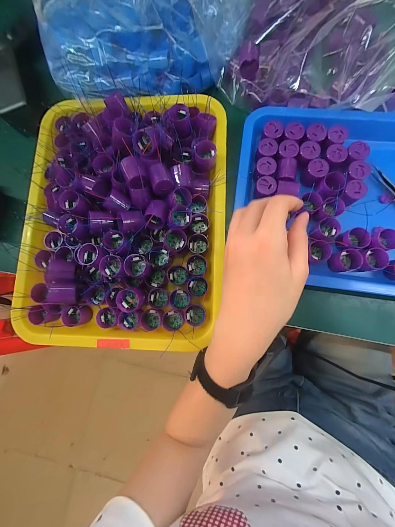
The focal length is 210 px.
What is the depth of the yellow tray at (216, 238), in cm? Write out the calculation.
Opposite edges: (136, 97), (136, 350)
Actual size: about 36.6 cm
Apparent size = 350 - 97 = 253 px
Depth = focal length * actual size / apparent size = 210 * 36.6 / 253 = 30.4 cm
